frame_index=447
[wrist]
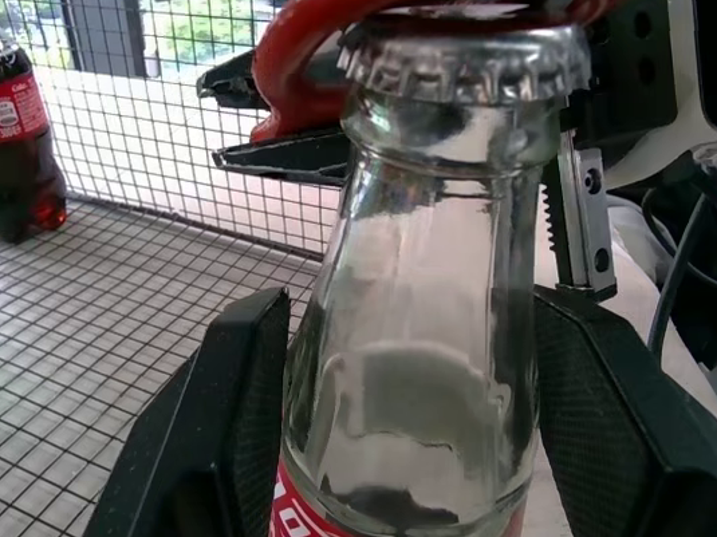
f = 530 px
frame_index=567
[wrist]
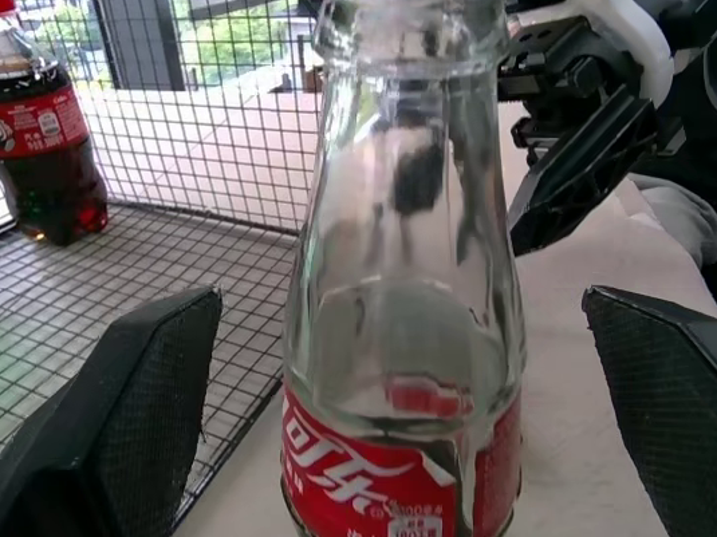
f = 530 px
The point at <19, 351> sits 26 cm from the camera.
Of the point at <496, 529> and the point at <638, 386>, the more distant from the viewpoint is the point at <496, 529>.
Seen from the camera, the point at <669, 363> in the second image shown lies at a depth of 7 cm.
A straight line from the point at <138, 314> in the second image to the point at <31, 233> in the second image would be 33 cm long.
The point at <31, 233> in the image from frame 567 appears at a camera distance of 35 cm.
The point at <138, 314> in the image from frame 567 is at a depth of 8 cm.
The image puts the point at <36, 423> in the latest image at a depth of 6 cm.
